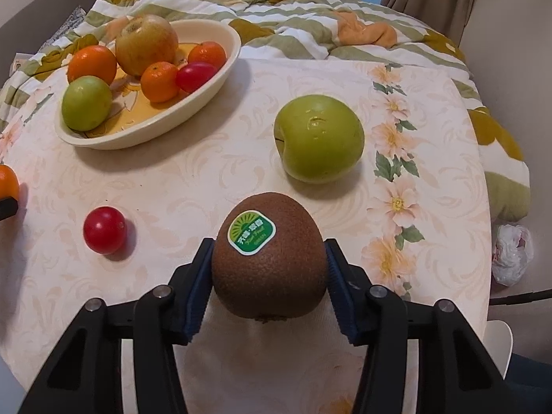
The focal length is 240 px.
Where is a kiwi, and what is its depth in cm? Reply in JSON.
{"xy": [270, 269], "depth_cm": 8.7}
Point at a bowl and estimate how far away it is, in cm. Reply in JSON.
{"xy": [197, 100], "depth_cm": 16.0}
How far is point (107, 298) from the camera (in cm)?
12.0
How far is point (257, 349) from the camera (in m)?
0.108
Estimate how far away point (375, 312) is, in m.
0.067
